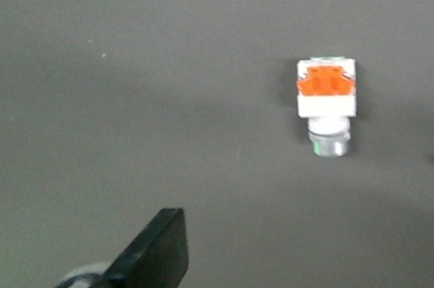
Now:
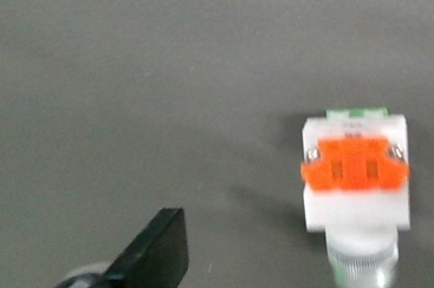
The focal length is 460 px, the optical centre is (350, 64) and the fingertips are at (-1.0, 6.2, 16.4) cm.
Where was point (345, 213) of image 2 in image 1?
[320, 108]
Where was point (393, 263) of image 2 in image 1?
[346, 140]
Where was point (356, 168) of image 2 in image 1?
[326, 83]
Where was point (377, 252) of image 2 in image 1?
[338, 131]
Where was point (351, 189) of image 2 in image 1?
[323, 95]
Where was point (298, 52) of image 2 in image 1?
[294, 25]
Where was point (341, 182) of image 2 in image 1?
[318, 91]
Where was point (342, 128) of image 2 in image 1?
[318, 63]
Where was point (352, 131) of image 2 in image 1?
[324, 64]
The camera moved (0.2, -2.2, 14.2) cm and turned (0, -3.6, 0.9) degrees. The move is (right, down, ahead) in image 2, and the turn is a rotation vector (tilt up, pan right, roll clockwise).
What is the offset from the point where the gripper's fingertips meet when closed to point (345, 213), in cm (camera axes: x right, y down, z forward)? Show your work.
Match in image 1: (320, 108)
Lens distortion: small
With the camera's turn undone = (320, 108) rotated by (0, 3.6, -0.9) degrees = (350, 108)
Parallax in y = 108 - 213 = -105 px
Pixels from centre = 108 - 64 = 44 px
Depth = (focal length * move down - pixels from centre * move ahead) / parallax = (460 * (-2.2) - 44 * 14.2) / (-105) = (-1012 - 624.8) / (-105) = -1636.8 / (-105) = 15.6 cm
Right of the camera = (x - centre x) * depth / focal length = (345 - 350) * 15.6 / 460 = -0.2 cm
Down from the camera = (y - centre y) * depth / focal length = (213 - 64) * 15.6 / 460 = 5.1 cm
From the fingertips = (right, down, depth) - fingertips = (-0.2, 5.1, 15.6) - (-1.0, 6.2, 16.4) = (0.8, -1.1, -0.8) cm
Between the fingers? maybe
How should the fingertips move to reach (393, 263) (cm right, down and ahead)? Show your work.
Match in image 1: (346, 140)
Lens distortion: small
With the camera's turn undone = (346, 140) rotated by (0, 3.6, -0.9) degrees = (376, 140)
Parallax in y = 140 - 263 = -123 px
Pixels from centre = 140 - 64 = 76 px
Depth = (focal length * move down - pixels from centre * move ahead) / parallax = (460 * (-2.2) - 76 * 14.2) / (-123) = (-1012 - 1079.2) / (-123) = -2091.2 / (-123) = 17.0 cm
Right of the camera = (x - centre x) * depth / focal length = (393 - 350) * 17.0 / 460 = 1.6 cm
Down from the camera = (y - centre y) * depth / focal length = (263 - 64) * 17.0 / 460 = 7.4 cm
From the fingertips = (right, down, depth) - fingertips = (1.6, 7.4, 17.0) - (-1.0, 6.2, 16.4) = (2.6, 1.2, 0.6) cm
Between the fingers? maybe
